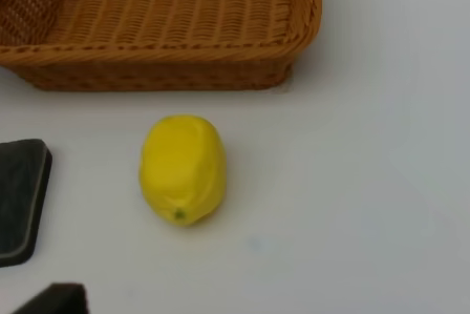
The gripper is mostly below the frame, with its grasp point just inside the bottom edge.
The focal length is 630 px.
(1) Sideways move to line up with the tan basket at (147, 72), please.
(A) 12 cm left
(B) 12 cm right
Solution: A
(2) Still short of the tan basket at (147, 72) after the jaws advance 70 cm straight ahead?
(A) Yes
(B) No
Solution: B
